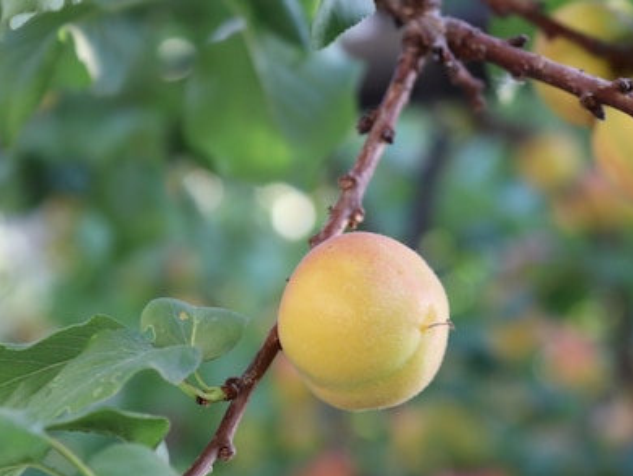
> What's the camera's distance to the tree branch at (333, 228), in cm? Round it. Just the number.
49
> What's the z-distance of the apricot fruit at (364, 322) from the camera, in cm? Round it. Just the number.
46
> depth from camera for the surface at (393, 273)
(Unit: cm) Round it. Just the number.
46
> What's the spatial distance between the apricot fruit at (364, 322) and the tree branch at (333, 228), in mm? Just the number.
44
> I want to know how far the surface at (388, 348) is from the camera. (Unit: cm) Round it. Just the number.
46
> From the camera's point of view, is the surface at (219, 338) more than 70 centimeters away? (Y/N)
N.
